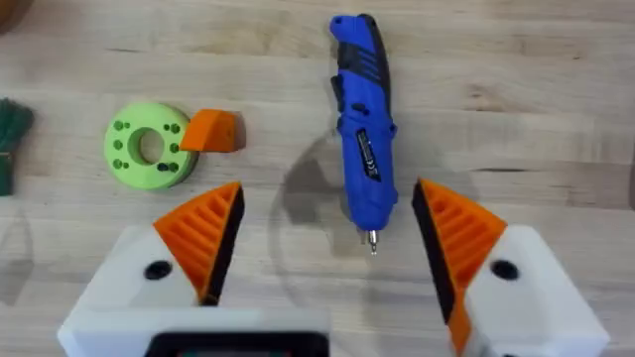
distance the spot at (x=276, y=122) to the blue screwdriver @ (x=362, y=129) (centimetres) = 9.7
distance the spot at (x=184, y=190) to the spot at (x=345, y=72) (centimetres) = 20.7
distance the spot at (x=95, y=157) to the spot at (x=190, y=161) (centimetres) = 10.9
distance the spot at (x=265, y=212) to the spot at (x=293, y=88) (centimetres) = 13.2
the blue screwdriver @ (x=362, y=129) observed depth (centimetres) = 33.0
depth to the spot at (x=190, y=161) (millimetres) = 367
